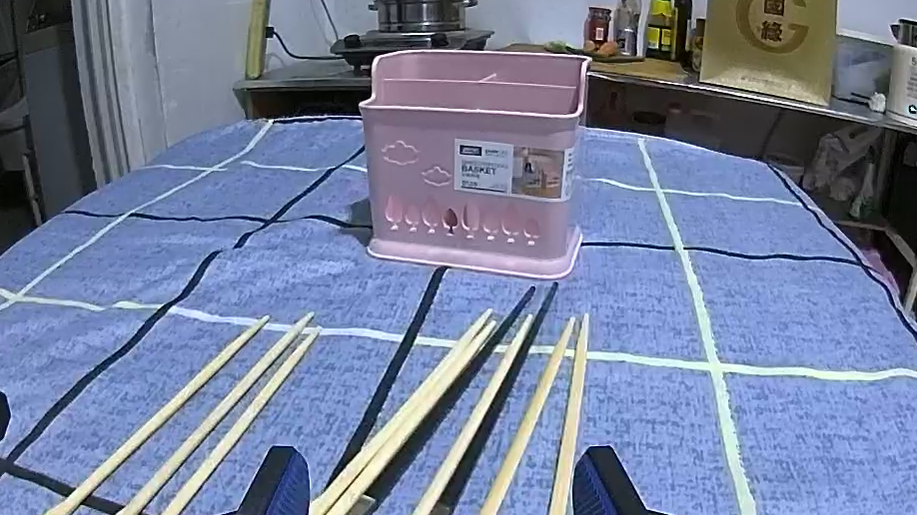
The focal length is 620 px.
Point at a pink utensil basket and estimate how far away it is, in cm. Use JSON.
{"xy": [470, 140], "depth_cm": 38.2}
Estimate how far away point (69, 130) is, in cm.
166.9
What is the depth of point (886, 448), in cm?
23.8
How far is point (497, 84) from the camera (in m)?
0.403
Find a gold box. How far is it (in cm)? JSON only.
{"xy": [770, 9], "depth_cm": 103.1}
